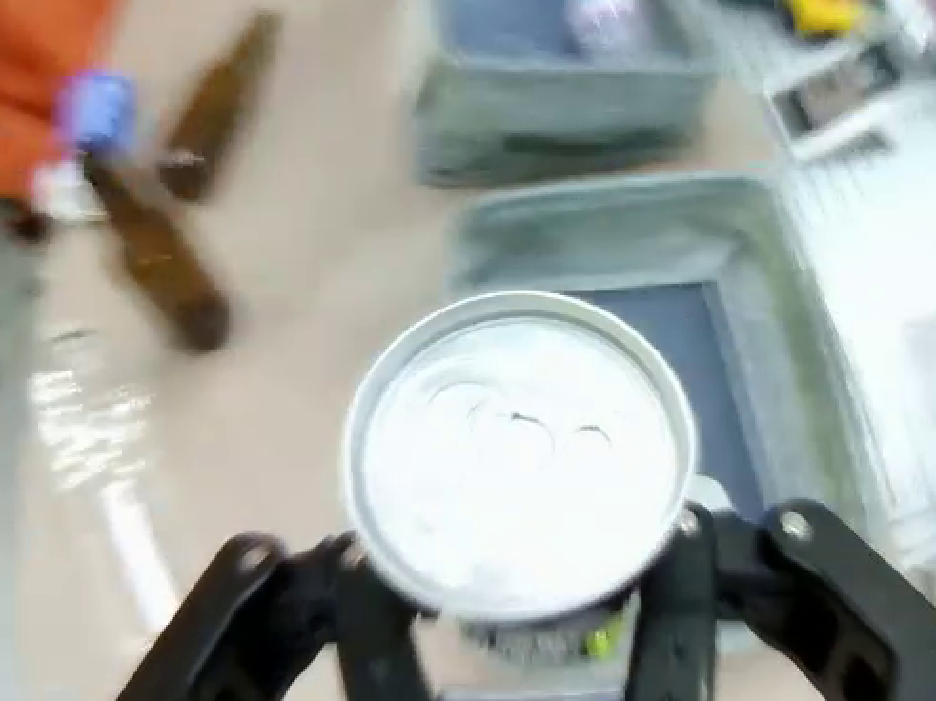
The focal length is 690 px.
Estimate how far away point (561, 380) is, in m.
0.107
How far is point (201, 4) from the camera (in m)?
0.632
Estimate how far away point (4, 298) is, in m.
1.413
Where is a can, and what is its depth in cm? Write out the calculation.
Position in the image: (523, 440)
Edge pixels: (344, 458), (694, 458)
Apparent span = 694 - 344 = 350 px
Physical span ≈ 5.3 cm
Distance = focal length * physical span / apparent span = 690 * 5.3 / 350 = 10.4 cm
